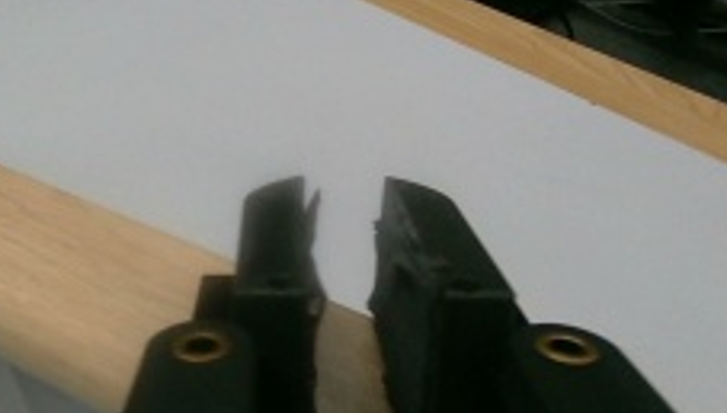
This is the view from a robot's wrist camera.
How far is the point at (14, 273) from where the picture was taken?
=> about 11.1 cm
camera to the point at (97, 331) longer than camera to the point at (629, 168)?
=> no
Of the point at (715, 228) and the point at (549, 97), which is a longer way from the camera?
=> the point at (549, 97)
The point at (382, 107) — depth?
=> about 38.1 cm
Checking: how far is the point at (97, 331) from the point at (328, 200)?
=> about 21.5 cm
